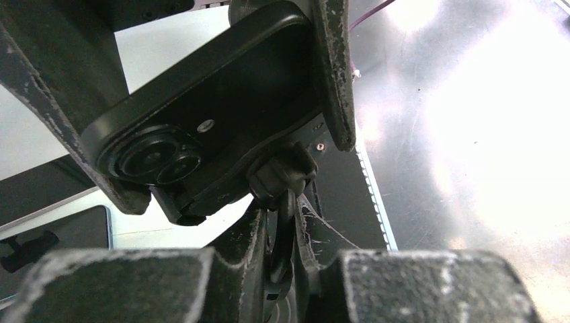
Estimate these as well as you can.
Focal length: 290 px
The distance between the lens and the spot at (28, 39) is 72 millimetres.
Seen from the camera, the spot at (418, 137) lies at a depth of 357 millimetres.
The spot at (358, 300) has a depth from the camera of 30 millimetres.
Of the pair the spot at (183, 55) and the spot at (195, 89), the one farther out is the spot at (183, 55).
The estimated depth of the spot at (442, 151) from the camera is 344 millimetres.
